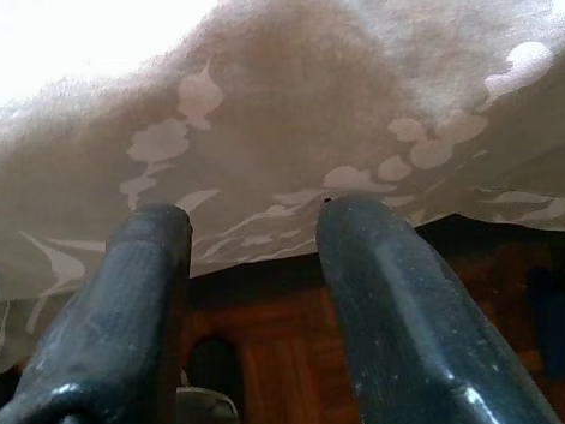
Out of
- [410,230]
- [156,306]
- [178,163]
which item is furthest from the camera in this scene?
[178,163]

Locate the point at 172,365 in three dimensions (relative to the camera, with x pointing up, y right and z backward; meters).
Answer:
(-0.021, -0.015, -0.065)

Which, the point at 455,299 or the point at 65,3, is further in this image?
the point at 65,3

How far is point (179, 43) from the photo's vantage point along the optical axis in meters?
0.122

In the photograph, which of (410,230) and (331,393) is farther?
(331,393)

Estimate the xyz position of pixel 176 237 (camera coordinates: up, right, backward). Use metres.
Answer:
(-0.004, -0.018, -0.083)

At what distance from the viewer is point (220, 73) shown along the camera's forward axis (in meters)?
0.126

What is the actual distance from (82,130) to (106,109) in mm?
10

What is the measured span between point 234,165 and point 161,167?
0.023 m

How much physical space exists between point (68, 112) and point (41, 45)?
0.061 feet

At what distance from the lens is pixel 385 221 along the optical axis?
8.7 cm

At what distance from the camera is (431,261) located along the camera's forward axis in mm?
71

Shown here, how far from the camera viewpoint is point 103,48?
122mm

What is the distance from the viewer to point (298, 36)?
0.407 ft

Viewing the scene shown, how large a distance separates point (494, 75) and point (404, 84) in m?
0.023

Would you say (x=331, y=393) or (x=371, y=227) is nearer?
(x=371, y=227)

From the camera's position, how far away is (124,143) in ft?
0.444

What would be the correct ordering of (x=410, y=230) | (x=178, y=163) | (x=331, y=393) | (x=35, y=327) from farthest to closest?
(x=331, y=393), (x=35, y=327), (x=178, y=163), (x=410, y=230)

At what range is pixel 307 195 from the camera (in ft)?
0.571

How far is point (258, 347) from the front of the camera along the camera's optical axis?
28.40 inches

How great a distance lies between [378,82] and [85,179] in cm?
9.3

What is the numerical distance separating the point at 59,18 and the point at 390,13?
8.7cm

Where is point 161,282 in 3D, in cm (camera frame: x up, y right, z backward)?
(-1.0, -1.7, -6.6)
